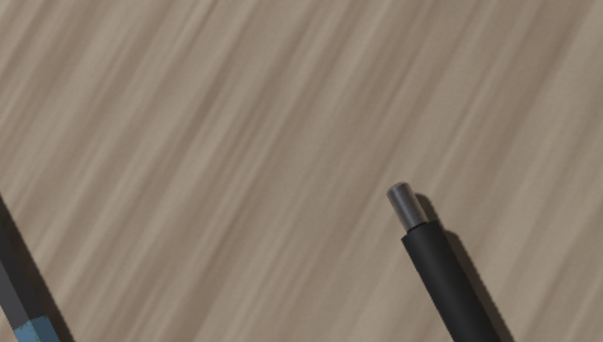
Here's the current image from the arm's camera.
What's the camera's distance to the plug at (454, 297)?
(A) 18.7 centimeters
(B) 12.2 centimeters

A

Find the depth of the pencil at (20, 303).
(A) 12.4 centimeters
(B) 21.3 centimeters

B

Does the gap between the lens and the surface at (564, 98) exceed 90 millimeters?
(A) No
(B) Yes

B

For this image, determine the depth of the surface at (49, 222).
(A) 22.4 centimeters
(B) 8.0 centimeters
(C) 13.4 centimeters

A

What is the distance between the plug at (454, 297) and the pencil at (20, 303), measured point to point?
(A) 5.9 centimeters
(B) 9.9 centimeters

B

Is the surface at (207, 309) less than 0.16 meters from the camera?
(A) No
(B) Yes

A

